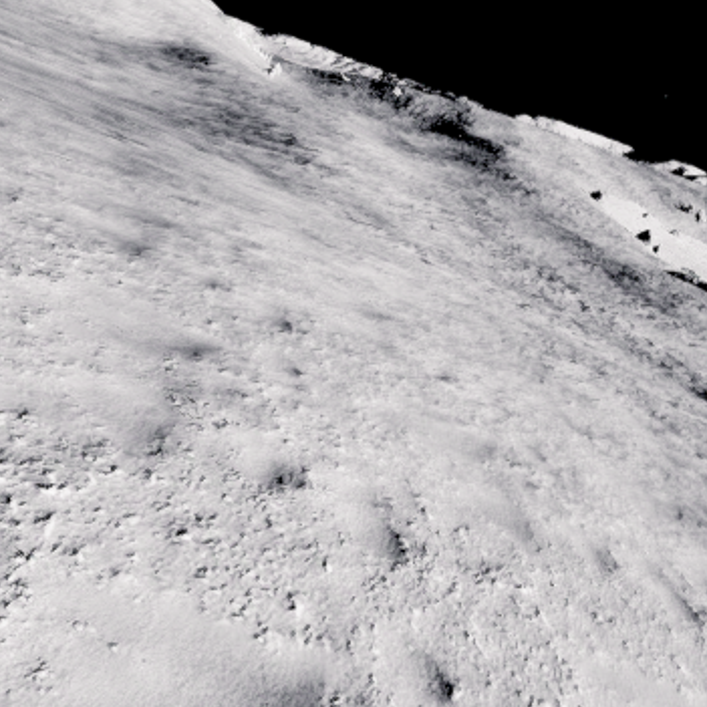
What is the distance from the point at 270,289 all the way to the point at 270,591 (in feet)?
20.9

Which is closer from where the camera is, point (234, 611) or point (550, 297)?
point (234, 611)

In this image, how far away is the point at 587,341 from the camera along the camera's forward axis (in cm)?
2836

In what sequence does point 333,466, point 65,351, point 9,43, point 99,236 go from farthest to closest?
point 9,43, point 99,236, point 333,466, point 65,351

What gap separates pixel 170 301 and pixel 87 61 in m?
56.5

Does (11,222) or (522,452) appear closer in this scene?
(11,222)

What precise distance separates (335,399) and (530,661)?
11.4 ft

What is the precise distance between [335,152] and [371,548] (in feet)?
202

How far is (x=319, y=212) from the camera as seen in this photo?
811 inches

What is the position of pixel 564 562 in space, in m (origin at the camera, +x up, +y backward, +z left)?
(-2.21, -6.82, -2.19)

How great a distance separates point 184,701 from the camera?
306 cm

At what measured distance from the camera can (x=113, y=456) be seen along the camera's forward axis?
4.44 meters

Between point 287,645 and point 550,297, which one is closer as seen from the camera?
point 287,645

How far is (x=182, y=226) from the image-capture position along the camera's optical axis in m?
10.4

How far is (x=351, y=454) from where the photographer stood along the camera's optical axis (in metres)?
6.44

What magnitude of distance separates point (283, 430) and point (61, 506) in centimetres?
262

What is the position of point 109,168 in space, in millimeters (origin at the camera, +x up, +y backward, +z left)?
(3245, -11326, 4337)

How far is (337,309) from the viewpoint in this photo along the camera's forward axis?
1088cm

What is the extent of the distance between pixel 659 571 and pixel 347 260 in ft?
30.9

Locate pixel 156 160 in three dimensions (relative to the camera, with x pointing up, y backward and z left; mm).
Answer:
(4273, -14402, 4448)

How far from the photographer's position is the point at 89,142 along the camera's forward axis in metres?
12.5

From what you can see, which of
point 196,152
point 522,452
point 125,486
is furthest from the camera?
point 196,152

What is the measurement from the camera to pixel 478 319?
17526 mm
